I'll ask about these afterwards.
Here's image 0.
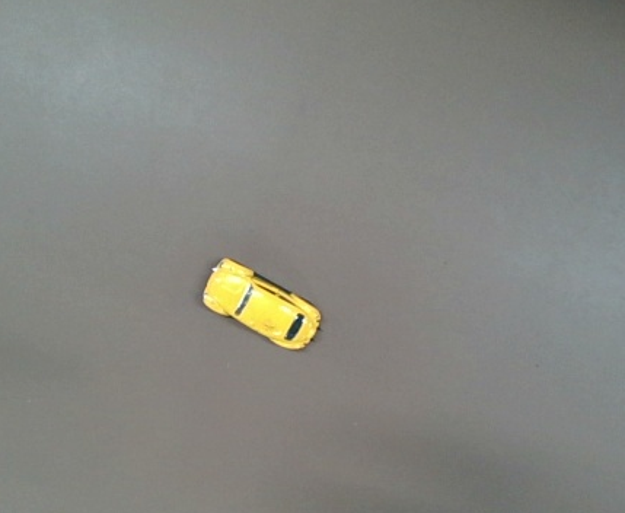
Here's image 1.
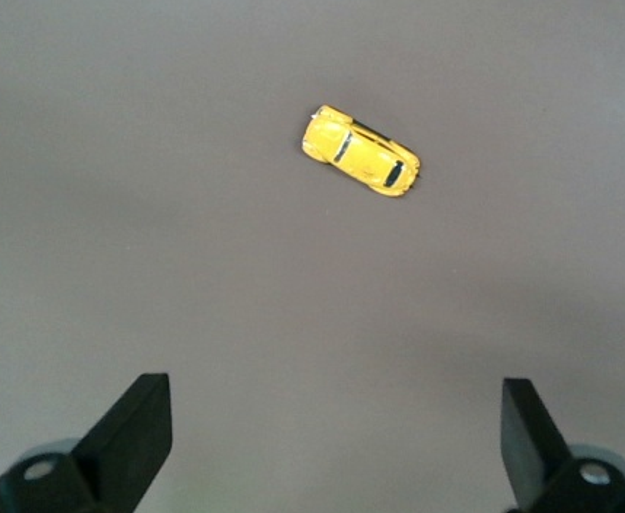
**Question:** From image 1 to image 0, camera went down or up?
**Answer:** Up

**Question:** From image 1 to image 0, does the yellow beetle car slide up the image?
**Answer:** No

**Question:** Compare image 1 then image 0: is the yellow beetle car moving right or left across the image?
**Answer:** Left

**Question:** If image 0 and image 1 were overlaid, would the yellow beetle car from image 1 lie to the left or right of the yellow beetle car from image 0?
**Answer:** Right

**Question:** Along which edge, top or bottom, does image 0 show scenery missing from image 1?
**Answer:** Top

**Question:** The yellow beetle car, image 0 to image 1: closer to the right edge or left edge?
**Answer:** Right edge

